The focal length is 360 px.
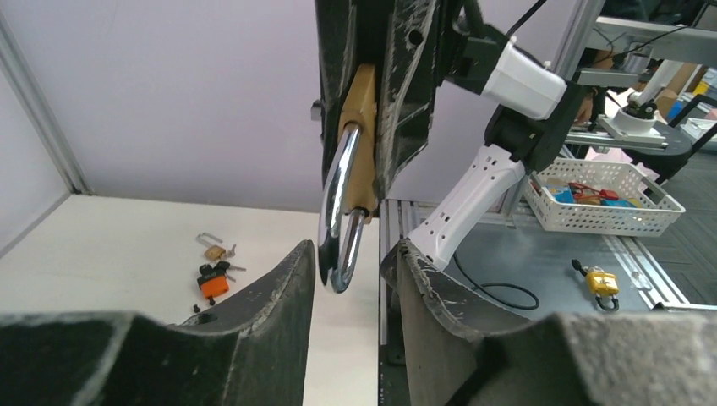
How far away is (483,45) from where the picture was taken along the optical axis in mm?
291

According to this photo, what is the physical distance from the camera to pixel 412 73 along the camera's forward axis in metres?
0.174

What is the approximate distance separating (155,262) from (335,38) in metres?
0.658

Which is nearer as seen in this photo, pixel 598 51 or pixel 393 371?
pixel 393 371

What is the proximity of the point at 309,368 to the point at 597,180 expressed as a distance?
0.825 metres

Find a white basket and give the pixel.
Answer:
[604, 199]

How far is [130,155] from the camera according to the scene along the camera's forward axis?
815 mm

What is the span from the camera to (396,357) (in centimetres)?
56.2

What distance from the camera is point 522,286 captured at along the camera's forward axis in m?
0.684

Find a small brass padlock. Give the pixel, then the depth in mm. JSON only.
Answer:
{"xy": [211, 249], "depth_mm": 704}

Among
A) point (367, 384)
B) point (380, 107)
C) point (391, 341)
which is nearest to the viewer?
point (380, 107)

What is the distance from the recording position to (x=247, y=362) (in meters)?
0.056

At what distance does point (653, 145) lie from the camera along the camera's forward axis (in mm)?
1114

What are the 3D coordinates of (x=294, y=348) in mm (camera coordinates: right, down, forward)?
(-17, 37, 94)

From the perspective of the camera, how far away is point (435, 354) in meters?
0.071

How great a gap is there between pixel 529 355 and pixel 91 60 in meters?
0.887

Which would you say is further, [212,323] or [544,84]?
[544,84]

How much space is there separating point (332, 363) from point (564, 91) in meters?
0.494

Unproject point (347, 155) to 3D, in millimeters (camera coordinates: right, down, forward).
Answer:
(-5, -19, 139)
